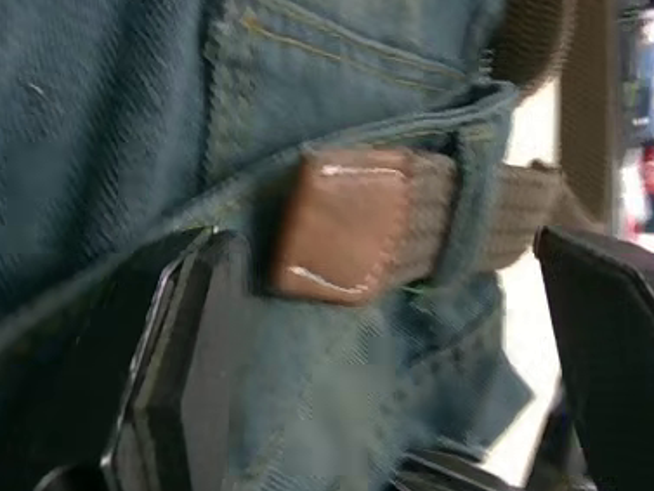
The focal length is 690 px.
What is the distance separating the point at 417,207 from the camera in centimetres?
15.3

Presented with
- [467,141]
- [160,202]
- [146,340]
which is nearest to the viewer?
[146,340]

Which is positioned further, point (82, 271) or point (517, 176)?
point (517, 176)

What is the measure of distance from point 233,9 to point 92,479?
0.272 ft

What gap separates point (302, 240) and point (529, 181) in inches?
4.24

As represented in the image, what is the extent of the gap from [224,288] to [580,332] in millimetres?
44

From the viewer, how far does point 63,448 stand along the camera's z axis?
56mm

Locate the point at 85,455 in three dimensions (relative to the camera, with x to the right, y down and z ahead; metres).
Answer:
(-0.020, 0.017, 0.056)

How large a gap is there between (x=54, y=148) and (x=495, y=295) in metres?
0.159

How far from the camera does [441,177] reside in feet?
0.531

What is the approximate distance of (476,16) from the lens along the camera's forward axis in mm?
247

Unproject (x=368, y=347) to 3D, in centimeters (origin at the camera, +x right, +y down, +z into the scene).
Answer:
(1.1, 2.7, 18.0)

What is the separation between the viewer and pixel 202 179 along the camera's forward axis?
0.376 ft

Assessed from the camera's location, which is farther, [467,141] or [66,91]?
[467,141]

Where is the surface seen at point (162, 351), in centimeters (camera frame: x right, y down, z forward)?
(-1.6, 1.0, 6.6)

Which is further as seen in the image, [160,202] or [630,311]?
[160,202]

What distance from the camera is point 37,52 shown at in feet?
0.263

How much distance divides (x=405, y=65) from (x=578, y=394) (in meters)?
0.130

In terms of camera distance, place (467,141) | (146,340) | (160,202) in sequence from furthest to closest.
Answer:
(467,141), (160,202), (146,340)

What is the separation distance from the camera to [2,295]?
3.26 inches

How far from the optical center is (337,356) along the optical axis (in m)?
0.162

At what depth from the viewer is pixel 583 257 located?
85 mm

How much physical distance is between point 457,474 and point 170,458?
16.6cm
